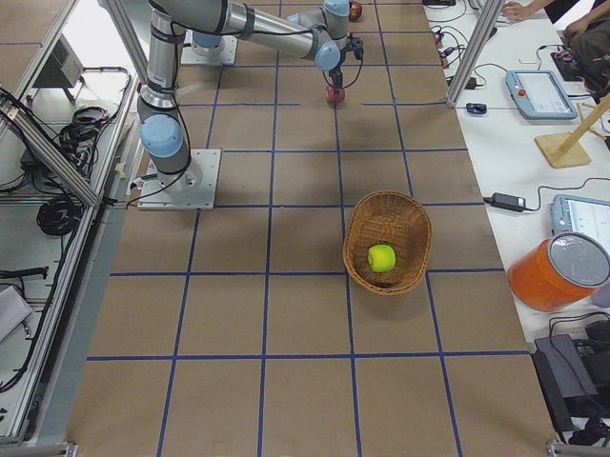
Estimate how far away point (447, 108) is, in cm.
139.8
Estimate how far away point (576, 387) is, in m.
0.89
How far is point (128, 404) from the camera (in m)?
0.89
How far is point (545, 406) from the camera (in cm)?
88.3
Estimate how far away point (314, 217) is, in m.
1.16
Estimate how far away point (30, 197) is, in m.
1.98
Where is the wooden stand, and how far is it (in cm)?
(568, 149), 136.3 cm
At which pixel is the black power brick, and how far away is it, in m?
(502, 201), 1.255 m
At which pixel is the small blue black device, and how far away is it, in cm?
(471, 108), 149.4 cm
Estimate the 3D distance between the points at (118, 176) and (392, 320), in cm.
199.1
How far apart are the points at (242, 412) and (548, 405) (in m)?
0.77
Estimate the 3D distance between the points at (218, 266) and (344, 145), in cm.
63.6
